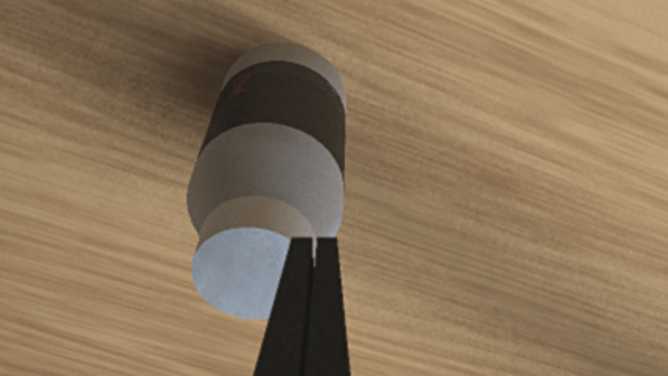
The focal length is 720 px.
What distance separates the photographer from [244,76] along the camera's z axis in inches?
8.89

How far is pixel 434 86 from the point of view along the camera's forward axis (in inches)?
9.85

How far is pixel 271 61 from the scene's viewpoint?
23.0cm

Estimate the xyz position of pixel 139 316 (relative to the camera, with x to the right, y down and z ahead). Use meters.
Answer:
(-0.085, 0.056, 0.317)

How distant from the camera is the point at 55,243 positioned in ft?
0.968

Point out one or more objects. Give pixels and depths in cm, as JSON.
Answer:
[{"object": "bottle", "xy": [266, 174], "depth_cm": 18.4}]

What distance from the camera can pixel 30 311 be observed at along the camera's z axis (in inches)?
12.48

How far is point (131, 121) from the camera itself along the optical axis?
0.859 feet

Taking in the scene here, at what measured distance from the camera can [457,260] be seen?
0.294 meters

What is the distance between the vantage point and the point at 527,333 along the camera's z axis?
317mm

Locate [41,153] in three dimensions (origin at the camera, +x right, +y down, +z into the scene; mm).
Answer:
(-109, -13, 271)
